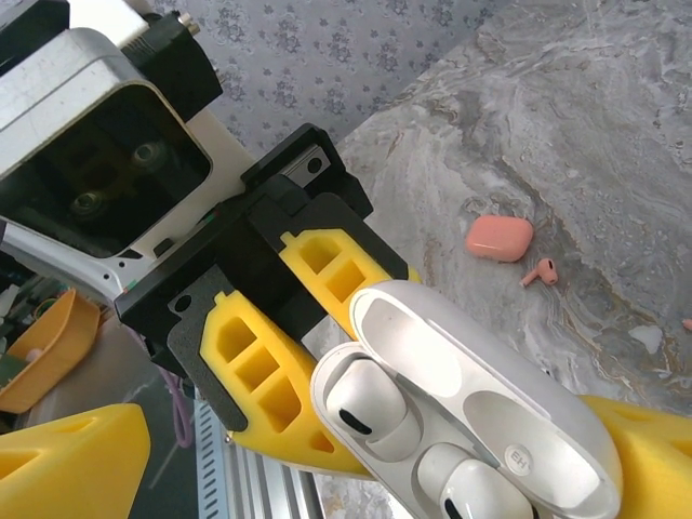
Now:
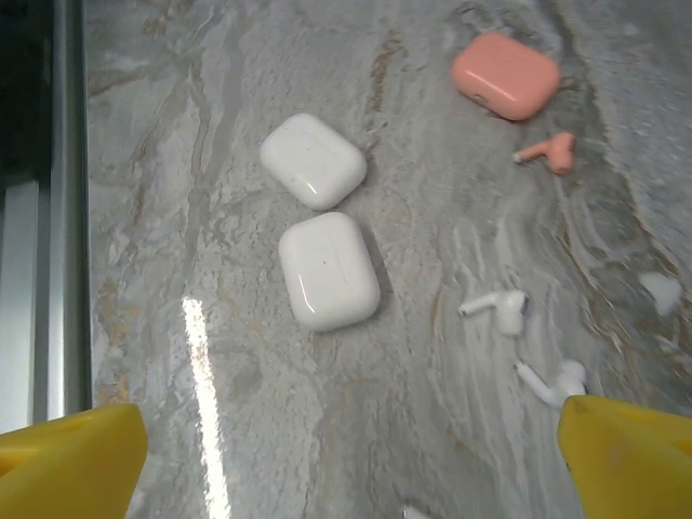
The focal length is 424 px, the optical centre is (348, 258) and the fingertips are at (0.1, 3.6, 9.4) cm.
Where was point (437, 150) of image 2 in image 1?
[474, 296]
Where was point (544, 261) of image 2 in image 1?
[561, 343]
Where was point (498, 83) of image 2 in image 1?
[494, 244]
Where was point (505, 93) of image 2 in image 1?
[500, 249]
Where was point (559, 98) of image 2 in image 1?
[540, 235]
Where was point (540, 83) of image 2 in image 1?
[519, 236]
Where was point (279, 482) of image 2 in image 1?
out of view
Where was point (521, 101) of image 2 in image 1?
[512, 249]
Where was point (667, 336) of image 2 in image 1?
[662, 367]
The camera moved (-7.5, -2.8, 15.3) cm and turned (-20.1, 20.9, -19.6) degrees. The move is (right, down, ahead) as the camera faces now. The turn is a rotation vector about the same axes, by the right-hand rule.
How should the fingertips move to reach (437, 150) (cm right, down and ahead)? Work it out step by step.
Same point in image 1: (474, 296)
Lens distortion: small
With the camera's turn undone = (474, 296) rotated by (20.1, -20.9, 19.6) degrees = (324, 161)
Disparity in x = 324 - 437 = -113 px
Pixels from centre = 324 - 348 = -24 px
Depth = (focal length * move right - pixels from centre * move ahead) / disparity = (424 * (-7.5) - (-24) * 15.3) / (-113) = (-3180 - (-367.2)) / (-113) = -2812.8 / (-113) = 24.9 cm
Right of the camera = (x - centre x) * depth / focal length = (437 - 348) * 24.9 / 424 = 5.2 cm
Down from the camera = (y - centre y) * depth / focal length = (150 - 258) * 24.9 / 424 = -6.3 cm
Offset = (right, down, depth) - fingertips = (5.2, -6.3, 24.9) - (0.1, 3.6, 9.4) = (5.1, -9.9, 15.5) cm
If I closed now, would that point be between the fingertips? no
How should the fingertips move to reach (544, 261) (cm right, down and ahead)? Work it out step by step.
Same point in image 1: (561, 343)
Lens distortion: small
With the camera's turn undone = (561, 343) rotated by (20.1, -20.9, 19.6) degrees = (378, 227)
Disparity in x = 378 - 544 = -166 px
Pixels from centre = 378 - 348 = 30 px
Depth = (focal length * move right - pixels from centre * move ahead) / disparity = (424 * (-7.5) - 30 * 15.3) / (-166) = (-3180 - 459) / (-166) = -3639 / (-166) = 21.9 cm
Right of the camera = (x - centre x) * depth / focal length = (544 - 348) * 21.9 / 424 = 10.1 cm
Down from the camera = (y - centre y) * depth / focal length = (261 - 258) * 21.9 / 424 = 0.2 cm
Offset = (right, down, depth) - fingertips = (10.1, 0.2, 21.9) - (0.1, 3.6, 9.4) = (10.0, -3.4, 12.5) cm
If I closed now, would that point be between the fingertips? no
